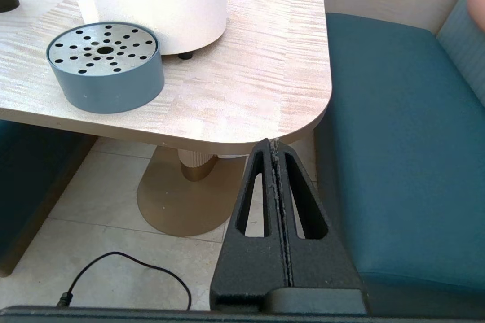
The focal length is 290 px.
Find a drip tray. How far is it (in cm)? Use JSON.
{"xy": [105, 66], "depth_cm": 30.5}
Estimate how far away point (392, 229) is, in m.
0.61
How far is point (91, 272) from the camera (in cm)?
87.5
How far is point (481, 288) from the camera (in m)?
0.57
